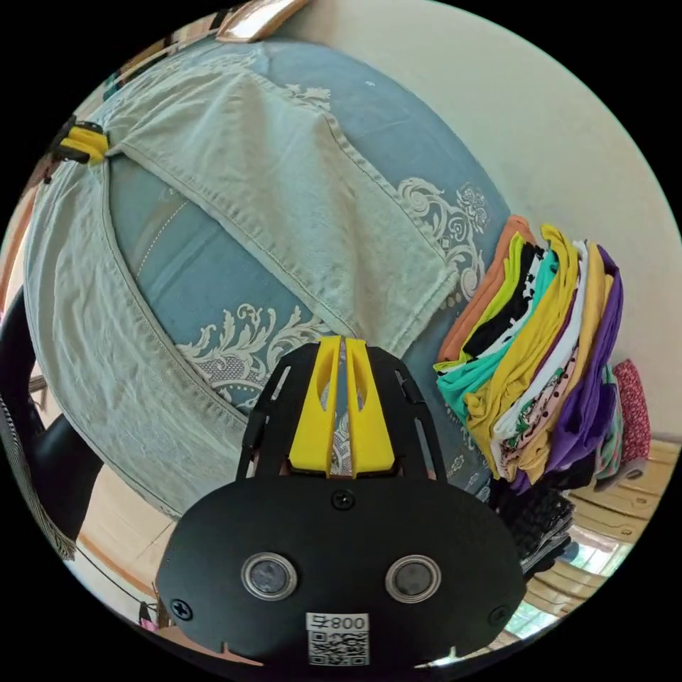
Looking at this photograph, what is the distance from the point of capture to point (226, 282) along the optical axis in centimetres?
17.3

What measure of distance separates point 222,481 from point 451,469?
0.366 metres

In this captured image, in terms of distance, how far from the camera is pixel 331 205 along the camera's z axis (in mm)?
193

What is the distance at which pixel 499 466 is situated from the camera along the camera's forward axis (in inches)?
8.40

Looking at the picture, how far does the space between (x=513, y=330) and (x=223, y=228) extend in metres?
0.331

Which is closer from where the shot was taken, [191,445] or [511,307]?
[191,445]

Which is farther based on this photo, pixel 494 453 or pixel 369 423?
pixel 494 453

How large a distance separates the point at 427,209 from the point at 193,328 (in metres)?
0.338

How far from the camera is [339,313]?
0.663ft

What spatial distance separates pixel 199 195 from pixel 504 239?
472 mm

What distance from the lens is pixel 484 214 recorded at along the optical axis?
0.906 feet

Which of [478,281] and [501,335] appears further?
[478,281]

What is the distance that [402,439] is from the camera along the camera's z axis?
6.6 cm

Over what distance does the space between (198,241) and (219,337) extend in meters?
0.106

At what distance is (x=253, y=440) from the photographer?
2.54 inches

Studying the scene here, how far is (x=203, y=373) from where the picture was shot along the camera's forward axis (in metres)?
0.172

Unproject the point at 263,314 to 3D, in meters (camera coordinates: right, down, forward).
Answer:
(-0.079, -0.033, 0.187)

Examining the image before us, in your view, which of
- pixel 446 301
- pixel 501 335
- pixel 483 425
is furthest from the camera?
pixel 446 301

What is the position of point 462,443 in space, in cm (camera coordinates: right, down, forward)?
(21.4, 17.2, 29.2)

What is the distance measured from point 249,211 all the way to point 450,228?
0.284 m

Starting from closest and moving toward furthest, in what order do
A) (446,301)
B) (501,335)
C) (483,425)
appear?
(483,425) → (501,335) → (446,301)

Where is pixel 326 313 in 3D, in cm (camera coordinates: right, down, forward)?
(-1.7, -3.4, 19.8)

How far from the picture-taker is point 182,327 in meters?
0.162
